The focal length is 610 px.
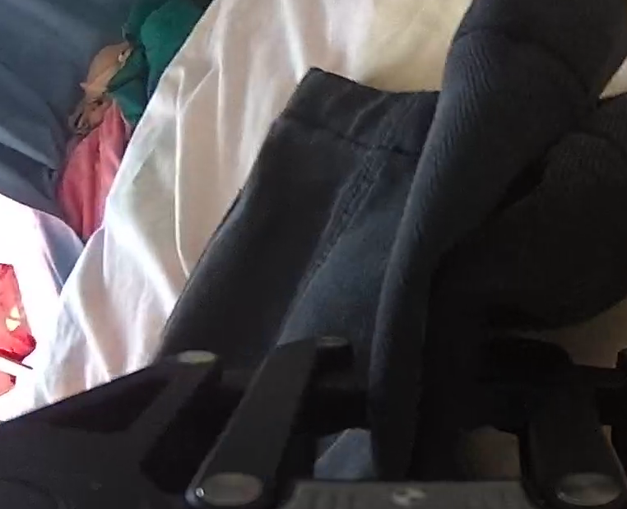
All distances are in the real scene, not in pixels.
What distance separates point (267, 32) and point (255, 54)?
0.059ft

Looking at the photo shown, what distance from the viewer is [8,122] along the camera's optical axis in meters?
1.23

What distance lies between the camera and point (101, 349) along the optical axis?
1.303 ft

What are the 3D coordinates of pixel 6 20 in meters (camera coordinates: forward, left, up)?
(1.284, 0.772, 0.528)

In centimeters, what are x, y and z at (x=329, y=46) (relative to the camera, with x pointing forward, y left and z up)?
(31.6, -0.7, 11.1)

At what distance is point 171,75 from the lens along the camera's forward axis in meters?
0.51

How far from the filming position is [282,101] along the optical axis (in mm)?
340

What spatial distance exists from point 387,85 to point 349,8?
82 millimetres

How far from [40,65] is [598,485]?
152.7 centimetres

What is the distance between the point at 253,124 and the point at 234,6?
0.17m

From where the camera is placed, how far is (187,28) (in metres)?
0.97

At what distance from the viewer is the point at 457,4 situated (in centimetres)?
23.4

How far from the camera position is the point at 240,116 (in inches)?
14.85

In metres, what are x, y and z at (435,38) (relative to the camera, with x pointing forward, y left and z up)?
(0.240, -0.050, 0.090)

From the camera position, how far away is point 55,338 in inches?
18.76

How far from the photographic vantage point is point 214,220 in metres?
0.34

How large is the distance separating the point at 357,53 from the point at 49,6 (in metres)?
1.32
